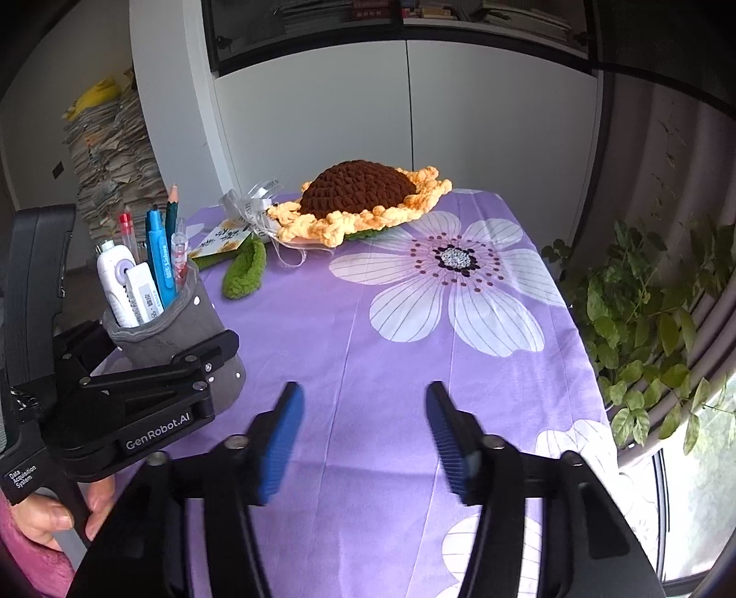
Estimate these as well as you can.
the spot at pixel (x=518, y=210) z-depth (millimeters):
712
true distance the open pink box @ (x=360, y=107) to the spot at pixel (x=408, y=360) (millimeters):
No open pink box in this image.
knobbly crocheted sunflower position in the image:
(x=359, y=202)
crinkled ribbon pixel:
(x=248, y=202)
